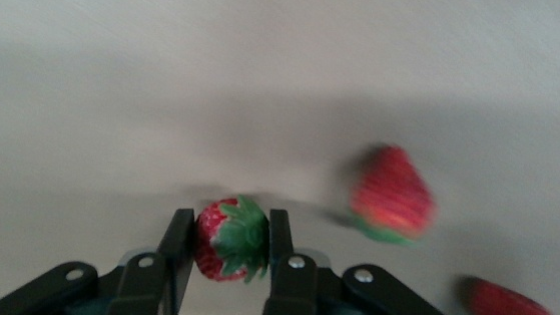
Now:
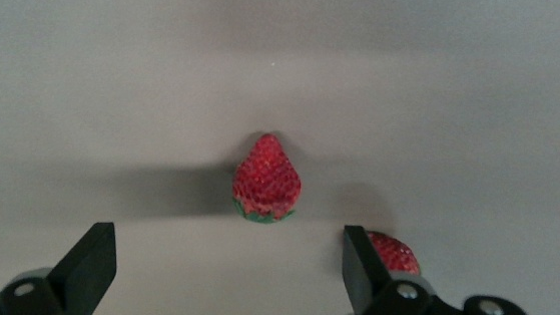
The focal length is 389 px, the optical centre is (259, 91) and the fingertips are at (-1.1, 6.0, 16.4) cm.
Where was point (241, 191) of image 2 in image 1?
[370, 199]
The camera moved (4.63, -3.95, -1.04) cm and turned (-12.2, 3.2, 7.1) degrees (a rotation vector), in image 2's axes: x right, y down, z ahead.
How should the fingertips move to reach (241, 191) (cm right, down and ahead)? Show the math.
Match in image 1: (370, 199)
Lens distortion: small
With the camera's turn undone = (370, 199) rotated by (12.2, -3.2, -7.1) degrees = (351, 100)
Parallax in x = 351 − 241 = 110 px
Pixels from centre = 351 − 259 = 92 px
Depth = (focal length × move right − pixels from centre × move ahead) ÷ parallax = (389 × 4.63 − 92 × (-1.04)) ÷ 110 = (1801.07 − (-95.68)) ÷ 110 = 1896.75 ÷ 110 = 17.2 cm
Right of the camera = (x − centre x) × depth ÷ focal length = (241 − 259) × 17.2 ÷ 389 = -0.8 cm
Down from the camera = (y − centre y) × depth ÷ focal length = (191 − 91) × 17.2 ÷ 389 = 4.4 cm
Offset = (right, down, depth) − fingertips = (-0.8, 4.4, 17.2) − (-1.1, 6.0, 16.4) = (0.3, -1.6, 0.8) cm
Would the fingertips close on that exact spot? maybe
